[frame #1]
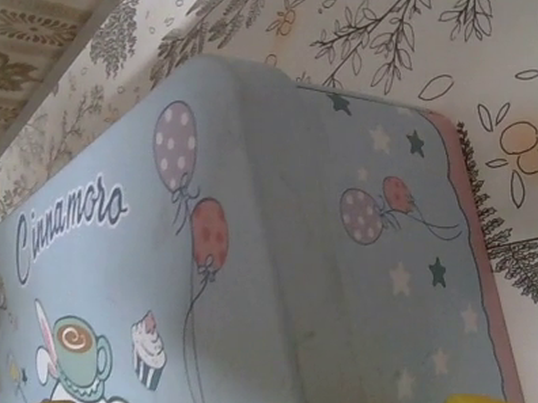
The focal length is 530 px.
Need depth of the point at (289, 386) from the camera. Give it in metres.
~0.080m
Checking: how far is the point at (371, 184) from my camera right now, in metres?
~0.107m
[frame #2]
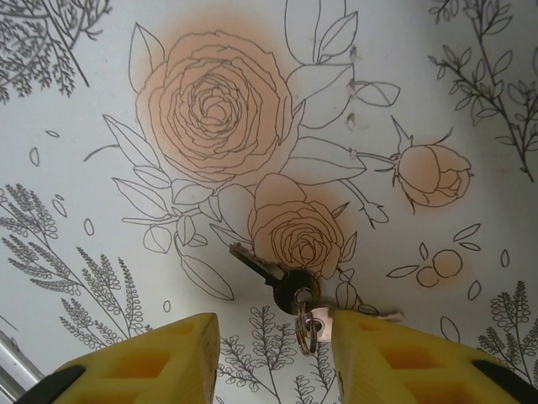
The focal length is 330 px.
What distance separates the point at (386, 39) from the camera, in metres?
~0.075m
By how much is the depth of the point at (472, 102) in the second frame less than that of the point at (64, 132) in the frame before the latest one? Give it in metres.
0.262m
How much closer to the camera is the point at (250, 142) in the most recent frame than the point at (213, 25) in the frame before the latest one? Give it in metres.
0.133m
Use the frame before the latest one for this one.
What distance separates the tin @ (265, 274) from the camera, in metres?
~0.083m
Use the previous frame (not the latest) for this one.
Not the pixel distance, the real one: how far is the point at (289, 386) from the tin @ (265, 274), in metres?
~0.017m
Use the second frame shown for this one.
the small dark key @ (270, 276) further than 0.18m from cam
No
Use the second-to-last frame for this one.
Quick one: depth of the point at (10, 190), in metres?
~0.429m
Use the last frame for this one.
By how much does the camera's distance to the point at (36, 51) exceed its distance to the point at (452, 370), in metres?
~0.024m
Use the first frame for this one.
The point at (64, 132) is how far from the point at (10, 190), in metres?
~0.126m
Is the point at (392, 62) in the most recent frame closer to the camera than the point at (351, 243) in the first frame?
Yes
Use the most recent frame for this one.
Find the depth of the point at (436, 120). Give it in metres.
~0.079m
